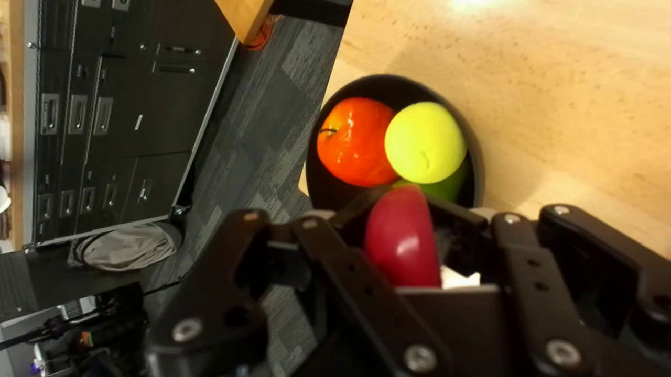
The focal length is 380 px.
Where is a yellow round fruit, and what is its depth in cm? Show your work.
Pixel: (425, 144)
Edge pixels: (405, 107), (441, 180)
Size in pixels = sqrt((441 - 405)^2 + (180 - 107)^2) = 81 px
Real size ≈ 5.8 cm
Distance from the camera = focal length * real size / size in pixels = 380 * 5.8 / 81 = 27.2 cm
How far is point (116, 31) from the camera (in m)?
1.383
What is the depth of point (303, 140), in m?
1.764
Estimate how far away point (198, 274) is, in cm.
9.7
